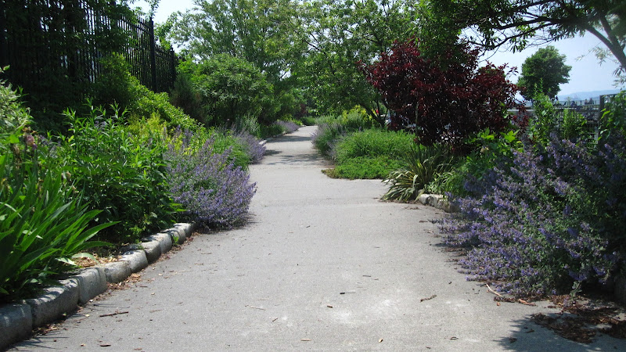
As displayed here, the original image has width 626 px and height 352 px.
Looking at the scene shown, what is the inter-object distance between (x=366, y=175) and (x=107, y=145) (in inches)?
329

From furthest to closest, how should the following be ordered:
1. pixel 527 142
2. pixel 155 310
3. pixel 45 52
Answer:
pixel 45 52 → pixel 527 142 → pixel 155 310

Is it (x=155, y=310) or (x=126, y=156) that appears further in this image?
(x=126, y=156)

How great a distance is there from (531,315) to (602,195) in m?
1.17

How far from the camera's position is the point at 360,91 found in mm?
20094

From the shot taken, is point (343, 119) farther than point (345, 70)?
Yes

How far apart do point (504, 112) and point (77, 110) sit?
8.23 meters

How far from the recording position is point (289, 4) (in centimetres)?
2350

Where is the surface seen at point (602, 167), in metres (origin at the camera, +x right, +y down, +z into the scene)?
(2.44, -0.07, 4.51)

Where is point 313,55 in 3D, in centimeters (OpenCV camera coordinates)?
(2, -486, 2162)

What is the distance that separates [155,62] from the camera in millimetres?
17234

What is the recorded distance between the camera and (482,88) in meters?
9.48

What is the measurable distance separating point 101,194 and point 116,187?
6.9 inches

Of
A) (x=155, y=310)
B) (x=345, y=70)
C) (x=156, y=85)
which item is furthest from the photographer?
(x=345, y=70)

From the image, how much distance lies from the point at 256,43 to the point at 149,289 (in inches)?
1392

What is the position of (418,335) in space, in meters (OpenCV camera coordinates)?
(0.74, 1.13, 3.77)

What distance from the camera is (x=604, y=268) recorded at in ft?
13.5

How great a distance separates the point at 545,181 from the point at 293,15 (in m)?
19.4

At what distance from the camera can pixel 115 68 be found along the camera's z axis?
12.5 meters

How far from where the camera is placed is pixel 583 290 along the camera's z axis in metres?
4.57

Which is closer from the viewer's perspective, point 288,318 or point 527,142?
point 288,318

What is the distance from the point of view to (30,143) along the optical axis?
4.41m

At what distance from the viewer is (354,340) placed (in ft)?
12.1
